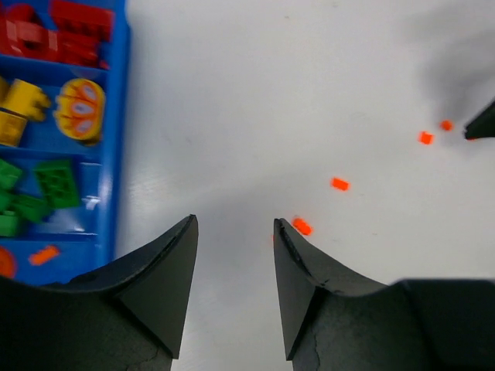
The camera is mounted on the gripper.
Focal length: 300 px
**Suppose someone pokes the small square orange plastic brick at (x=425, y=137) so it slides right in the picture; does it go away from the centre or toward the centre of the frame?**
Away from the centre.

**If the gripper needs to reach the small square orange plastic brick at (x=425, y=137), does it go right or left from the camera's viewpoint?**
Right.

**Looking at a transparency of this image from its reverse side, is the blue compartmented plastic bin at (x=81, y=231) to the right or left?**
Right.

